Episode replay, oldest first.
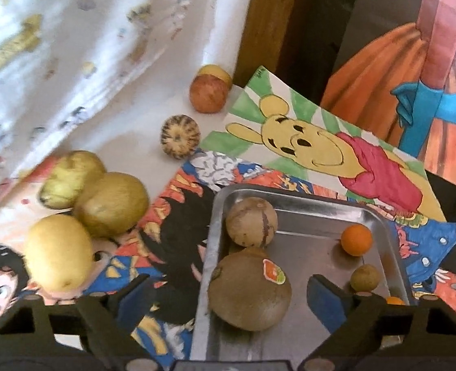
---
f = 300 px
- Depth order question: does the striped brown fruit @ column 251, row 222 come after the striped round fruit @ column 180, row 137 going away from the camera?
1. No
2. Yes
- 1
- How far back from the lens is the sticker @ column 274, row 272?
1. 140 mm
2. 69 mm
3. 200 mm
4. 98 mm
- 3
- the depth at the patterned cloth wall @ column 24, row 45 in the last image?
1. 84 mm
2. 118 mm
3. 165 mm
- 3
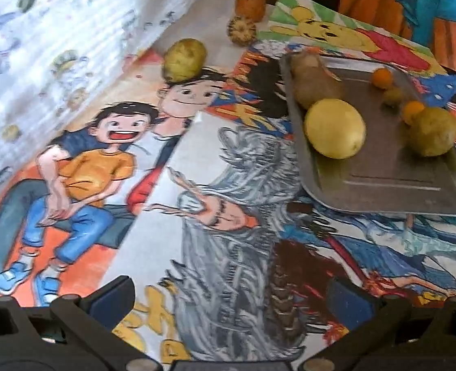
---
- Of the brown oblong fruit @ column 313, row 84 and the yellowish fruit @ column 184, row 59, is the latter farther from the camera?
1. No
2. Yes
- 2
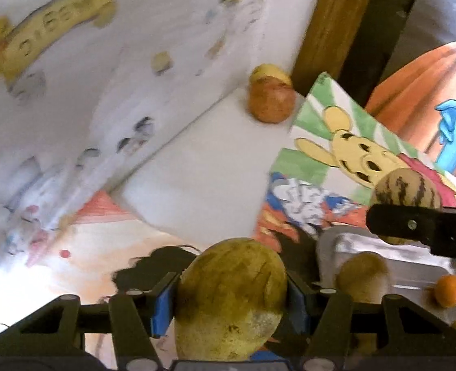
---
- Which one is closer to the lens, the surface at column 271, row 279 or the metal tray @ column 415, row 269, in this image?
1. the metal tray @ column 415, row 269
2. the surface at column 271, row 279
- 2
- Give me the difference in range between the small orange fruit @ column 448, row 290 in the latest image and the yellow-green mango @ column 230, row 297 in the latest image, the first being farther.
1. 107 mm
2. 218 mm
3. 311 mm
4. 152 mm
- 1
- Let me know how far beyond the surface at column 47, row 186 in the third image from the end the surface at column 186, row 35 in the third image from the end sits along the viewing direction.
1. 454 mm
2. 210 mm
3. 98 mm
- 2
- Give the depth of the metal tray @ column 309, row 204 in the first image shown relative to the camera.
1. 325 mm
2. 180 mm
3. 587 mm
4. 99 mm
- 1
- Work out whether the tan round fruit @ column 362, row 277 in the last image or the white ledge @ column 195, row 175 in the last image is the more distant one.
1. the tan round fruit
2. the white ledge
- 2
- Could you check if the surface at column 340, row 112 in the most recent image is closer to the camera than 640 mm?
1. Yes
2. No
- 1
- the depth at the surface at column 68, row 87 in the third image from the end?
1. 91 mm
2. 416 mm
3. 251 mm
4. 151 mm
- 3
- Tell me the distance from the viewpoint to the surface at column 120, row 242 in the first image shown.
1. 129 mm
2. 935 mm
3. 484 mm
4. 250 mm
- 4
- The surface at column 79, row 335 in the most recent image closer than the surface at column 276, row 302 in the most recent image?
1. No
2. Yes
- 2
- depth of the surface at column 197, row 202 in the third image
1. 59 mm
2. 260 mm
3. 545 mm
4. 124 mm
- 2
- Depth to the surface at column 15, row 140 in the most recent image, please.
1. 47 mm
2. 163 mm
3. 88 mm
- 3
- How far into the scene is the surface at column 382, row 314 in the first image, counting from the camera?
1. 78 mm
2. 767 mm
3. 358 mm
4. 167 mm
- 1
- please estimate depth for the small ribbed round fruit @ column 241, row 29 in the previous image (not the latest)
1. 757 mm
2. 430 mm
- 2
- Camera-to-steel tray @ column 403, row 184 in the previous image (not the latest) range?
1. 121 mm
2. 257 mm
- 2
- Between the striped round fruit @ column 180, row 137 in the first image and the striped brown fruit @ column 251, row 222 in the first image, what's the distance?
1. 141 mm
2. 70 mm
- 1
